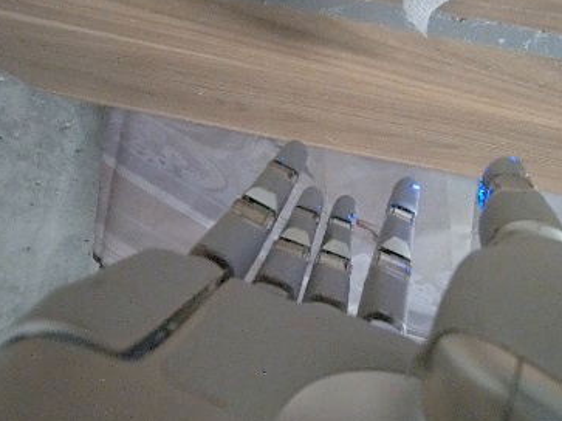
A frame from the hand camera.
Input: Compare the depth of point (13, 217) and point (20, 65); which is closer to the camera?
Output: Point (20, 65).
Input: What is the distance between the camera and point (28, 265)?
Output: About 54.0 cm.
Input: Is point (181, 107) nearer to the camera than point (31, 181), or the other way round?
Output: Point (181, 107).
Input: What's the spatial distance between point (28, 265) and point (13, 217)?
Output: About 7.0 cm.
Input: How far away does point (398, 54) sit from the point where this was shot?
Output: About 22.6 cm.
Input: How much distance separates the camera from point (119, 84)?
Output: About 41.0 cm.
